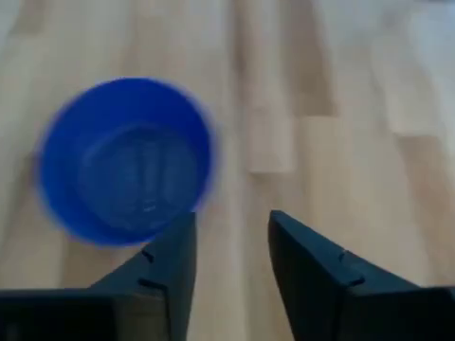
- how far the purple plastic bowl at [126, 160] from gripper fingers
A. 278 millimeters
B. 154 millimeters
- B. 154 millimeters
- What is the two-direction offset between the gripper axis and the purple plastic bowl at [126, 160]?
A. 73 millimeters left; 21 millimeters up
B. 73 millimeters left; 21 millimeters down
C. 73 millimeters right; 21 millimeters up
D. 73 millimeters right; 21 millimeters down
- B. 73 millimeters left; 21 millimeters down
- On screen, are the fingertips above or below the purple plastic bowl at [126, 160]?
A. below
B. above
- A. below
